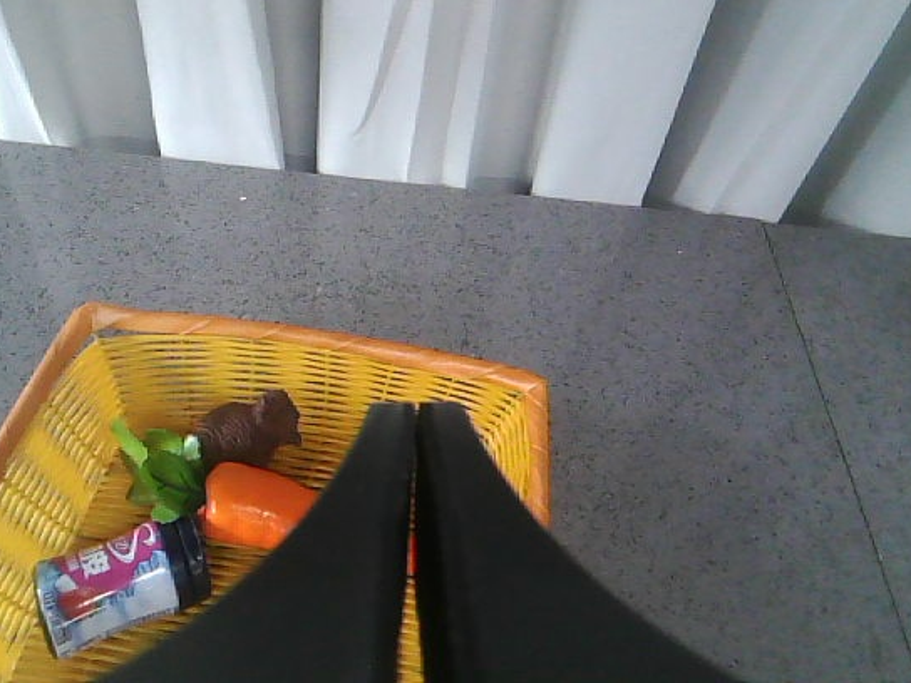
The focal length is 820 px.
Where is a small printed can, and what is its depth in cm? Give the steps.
Pixel: (143, 575)
Edges: (107, 542), (138, 623)
Apparent size = √((138 − 107)² + (623 − 542)²) = 87 px
Real size ≈ 4.2 cm
Distance = focal length × real size ÷ apparent size = 820 × 4.2 ÷ 87 = 39.6 cm
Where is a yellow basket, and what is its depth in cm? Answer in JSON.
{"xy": [46, 491], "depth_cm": 44.5}
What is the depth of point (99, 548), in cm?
42.0
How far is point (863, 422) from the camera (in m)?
0.583
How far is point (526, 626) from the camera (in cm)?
6.2
